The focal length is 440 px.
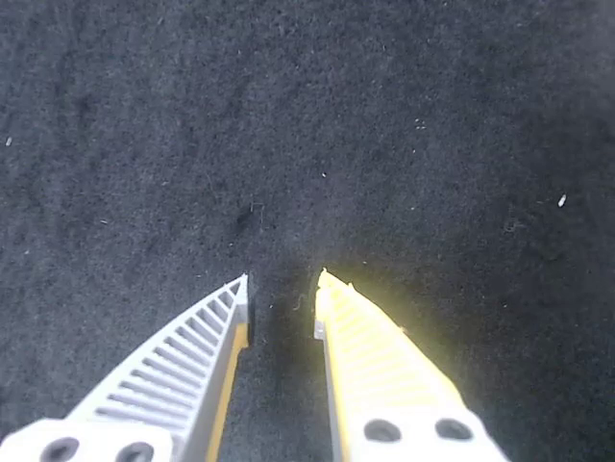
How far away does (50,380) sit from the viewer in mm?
140

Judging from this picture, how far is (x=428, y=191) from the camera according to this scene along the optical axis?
13.9 centimetres

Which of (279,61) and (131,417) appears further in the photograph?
(279,61)

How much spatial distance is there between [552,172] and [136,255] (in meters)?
0.14

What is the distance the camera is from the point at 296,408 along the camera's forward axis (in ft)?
0.45

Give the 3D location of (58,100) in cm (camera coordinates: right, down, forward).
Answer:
(-7.7, -4.0, 14.2)

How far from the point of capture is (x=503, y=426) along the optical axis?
0.14 m

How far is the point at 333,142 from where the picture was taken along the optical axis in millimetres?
140

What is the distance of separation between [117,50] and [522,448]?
0.590 feet

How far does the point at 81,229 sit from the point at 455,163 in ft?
0.40

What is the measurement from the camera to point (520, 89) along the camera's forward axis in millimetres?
139

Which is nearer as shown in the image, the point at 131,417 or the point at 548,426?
the point at 131,417

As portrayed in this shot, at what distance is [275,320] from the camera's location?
13.8 cm

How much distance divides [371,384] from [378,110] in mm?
87

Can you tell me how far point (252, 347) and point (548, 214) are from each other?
4.04 inches

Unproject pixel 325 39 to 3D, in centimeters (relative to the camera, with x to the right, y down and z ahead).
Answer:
(0.9, -5.9, 14.1)

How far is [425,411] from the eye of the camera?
0.08 metres

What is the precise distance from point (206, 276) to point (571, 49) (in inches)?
5.39

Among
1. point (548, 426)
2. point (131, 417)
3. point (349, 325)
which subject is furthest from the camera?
point (548, 426)

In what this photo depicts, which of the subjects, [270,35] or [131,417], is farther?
[270,35]

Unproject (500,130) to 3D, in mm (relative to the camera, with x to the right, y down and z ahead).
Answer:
(65, -30, 139)

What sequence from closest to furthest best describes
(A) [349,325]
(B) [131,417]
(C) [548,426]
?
(B) [131,417]
(A) [349,325]
(C) [548,426]

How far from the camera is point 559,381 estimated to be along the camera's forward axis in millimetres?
137
